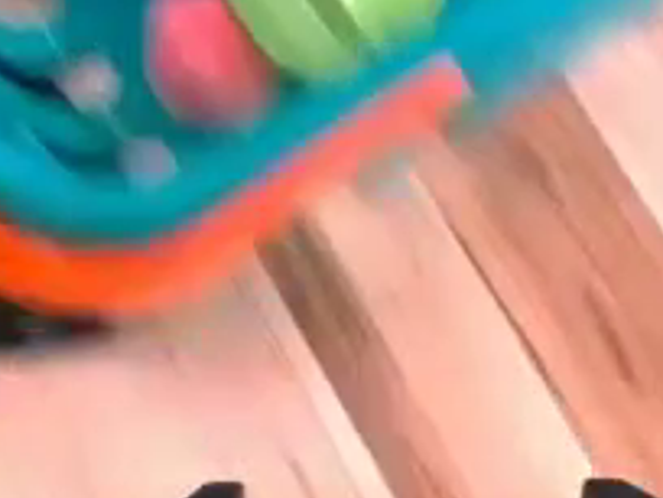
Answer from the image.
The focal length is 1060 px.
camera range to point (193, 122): 261 millimetres
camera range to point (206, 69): 253 millimetres
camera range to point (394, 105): 166 millimetres
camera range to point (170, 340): 258 millimetres
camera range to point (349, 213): 263 millimetres
